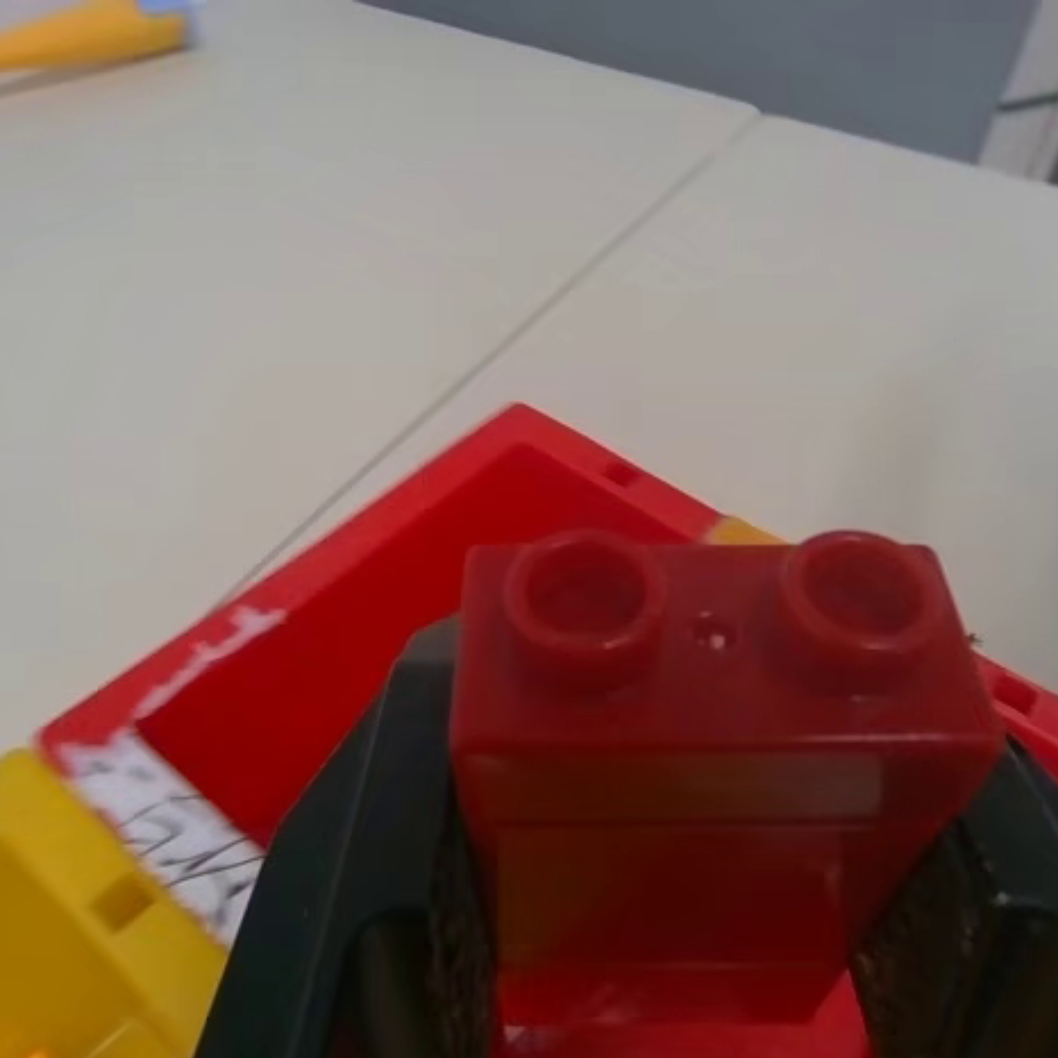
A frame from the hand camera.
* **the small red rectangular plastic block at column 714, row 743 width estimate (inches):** 1.4
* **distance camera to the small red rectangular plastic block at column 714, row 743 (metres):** 0.060
